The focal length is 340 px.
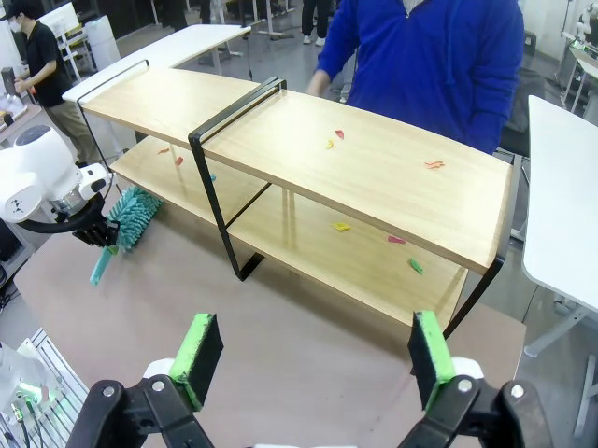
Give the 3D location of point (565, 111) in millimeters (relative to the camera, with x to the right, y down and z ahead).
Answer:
(1455, -664, 1398)

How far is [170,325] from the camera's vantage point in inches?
27.45

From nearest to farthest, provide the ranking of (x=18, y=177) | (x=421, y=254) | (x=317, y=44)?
(x=18, y=177)
(x=421, y=254)
(x=317, y=44)

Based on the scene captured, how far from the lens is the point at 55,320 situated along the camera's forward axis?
0.697m

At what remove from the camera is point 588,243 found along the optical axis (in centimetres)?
76.0

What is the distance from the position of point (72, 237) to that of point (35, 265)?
0.163 meters

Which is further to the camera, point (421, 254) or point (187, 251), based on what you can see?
point (187, 251)

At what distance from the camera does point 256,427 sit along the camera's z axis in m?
0.544

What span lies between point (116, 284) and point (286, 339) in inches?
18.40

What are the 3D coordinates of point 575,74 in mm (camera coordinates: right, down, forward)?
(3352, -1938, 2883)

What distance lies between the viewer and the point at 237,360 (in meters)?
0.639

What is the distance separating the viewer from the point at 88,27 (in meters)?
2.323

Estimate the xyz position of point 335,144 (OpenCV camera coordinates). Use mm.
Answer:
(44, -120, 457)

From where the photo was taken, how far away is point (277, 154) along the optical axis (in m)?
0.446

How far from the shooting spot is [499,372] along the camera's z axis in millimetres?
559

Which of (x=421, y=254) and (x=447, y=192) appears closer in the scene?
(x=447, y=192)

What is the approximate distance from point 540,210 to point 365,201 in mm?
811

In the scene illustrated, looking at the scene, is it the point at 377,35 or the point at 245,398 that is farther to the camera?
the point at 377,35

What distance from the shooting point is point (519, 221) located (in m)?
1.730

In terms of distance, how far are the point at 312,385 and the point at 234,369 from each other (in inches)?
6.23

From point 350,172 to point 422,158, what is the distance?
10.8 centimetres

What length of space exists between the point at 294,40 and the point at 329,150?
4187mm

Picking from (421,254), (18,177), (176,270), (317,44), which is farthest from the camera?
(317,44)
